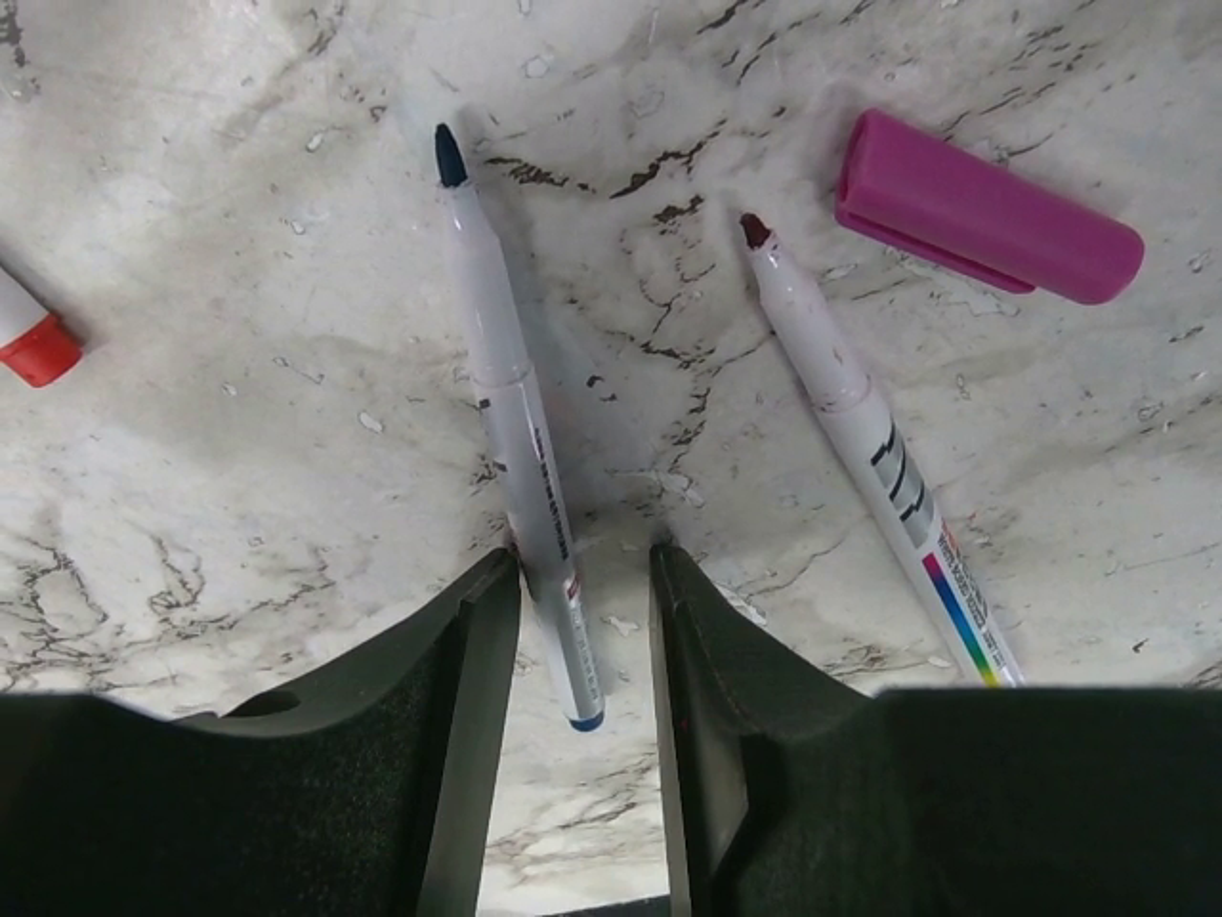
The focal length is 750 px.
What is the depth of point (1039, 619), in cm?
15.9
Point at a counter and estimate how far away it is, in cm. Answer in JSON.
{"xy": [231, 423], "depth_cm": 13.0}
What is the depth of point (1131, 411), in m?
0.122
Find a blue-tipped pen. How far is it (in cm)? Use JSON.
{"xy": [512, 383], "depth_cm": 11.6}
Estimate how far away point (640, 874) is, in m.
0.257
